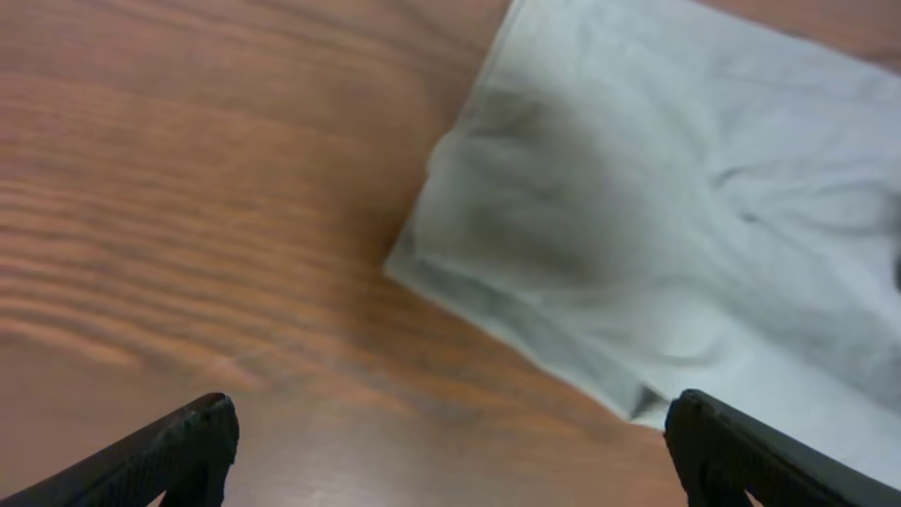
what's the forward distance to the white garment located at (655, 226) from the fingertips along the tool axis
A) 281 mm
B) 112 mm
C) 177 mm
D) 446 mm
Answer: C)
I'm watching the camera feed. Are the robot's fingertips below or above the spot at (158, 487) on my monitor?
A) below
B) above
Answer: B)
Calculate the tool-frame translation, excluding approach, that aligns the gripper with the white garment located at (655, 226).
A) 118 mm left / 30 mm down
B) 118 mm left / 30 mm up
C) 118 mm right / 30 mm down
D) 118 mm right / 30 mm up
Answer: C)
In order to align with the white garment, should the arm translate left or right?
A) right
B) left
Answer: A)
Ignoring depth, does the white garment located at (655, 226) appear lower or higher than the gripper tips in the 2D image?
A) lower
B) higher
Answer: B)
